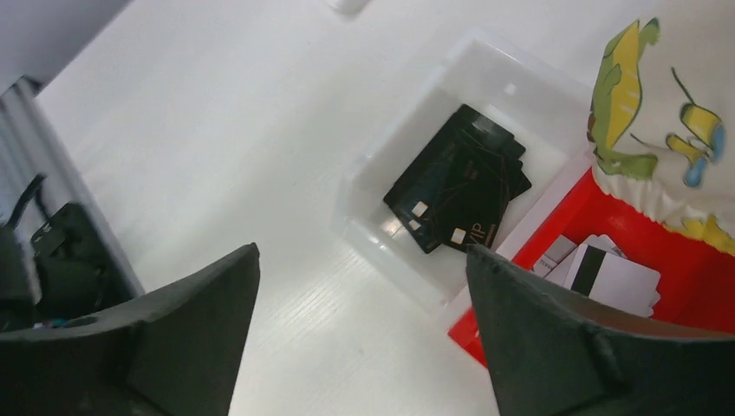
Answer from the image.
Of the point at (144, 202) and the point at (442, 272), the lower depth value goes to the point at (442, 272).
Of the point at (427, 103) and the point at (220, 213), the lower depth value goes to the point at (427, 103).
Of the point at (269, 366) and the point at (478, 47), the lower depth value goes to the point at (478, 47).
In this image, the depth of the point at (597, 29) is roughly 311 millimeters.
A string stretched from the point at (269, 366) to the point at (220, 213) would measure 152 millimeters.
